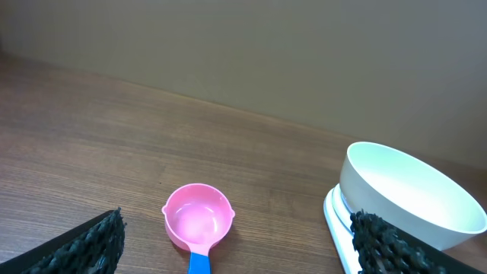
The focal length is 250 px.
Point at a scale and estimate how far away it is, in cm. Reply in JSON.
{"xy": [335, 208], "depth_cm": 34.1}
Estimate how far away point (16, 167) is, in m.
0.299
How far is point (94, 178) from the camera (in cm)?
31.7
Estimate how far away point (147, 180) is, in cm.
33.7
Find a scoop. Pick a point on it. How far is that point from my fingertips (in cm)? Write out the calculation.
Where the fingertips would meet: at (241, 225), depth ≈ 9.5 cm
Scoop: at (198, 212), depth ≈ 30.0 cm
Ahead = object depth - fingertip depth = 30.0 - 9.5 = 20.5 cm
Right of the fingertips ≈ -5.4 cm
Down from the fingertips ≈ 5.8 cm
Total distance = √(ahead² + right² + down²) = √(20.5² + (-5.4)² + 5.8²) = 22.0 cm
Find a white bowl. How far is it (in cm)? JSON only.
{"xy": [393, 186], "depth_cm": 38.0}
